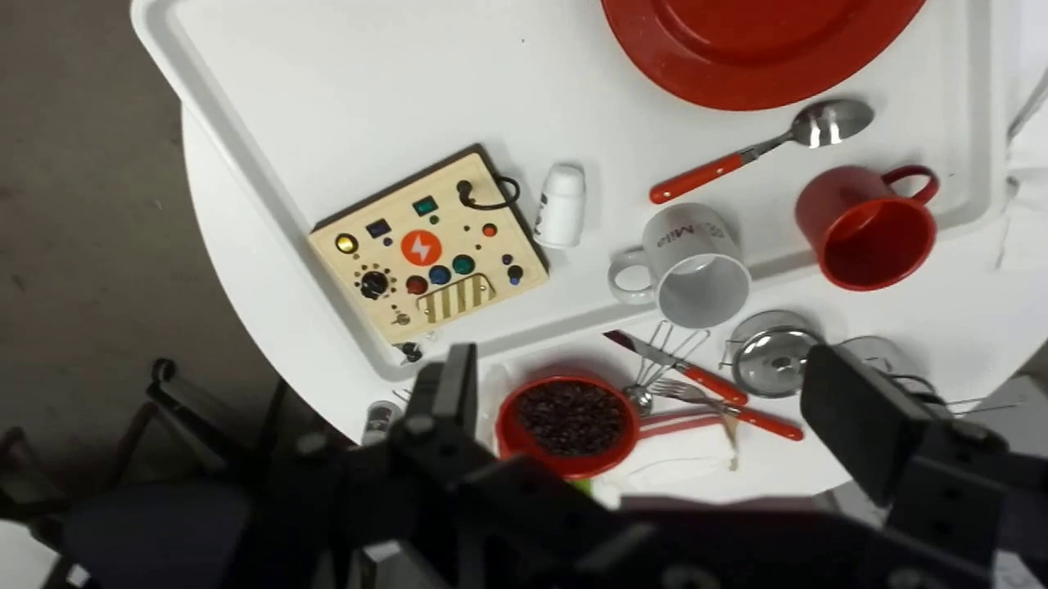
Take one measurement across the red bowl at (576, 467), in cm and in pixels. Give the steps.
Actual size ≈ 16.9 cm
Edge pixels: (495, 427), (639, 427)
Size in the image = 639 - 495 = 144 px
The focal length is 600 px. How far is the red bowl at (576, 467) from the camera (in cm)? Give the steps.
Distance = focal length * actual size / size in the image = 600 * 16.9 / 144 = 70.4 cm
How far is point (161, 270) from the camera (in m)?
1.639
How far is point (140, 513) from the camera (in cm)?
133.8
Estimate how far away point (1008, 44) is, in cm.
49.3
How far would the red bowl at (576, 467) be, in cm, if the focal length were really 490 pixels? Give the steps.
Distance = focal length * actual size / size in the image = 490 * 16.9 / 144 = 57.5 cm
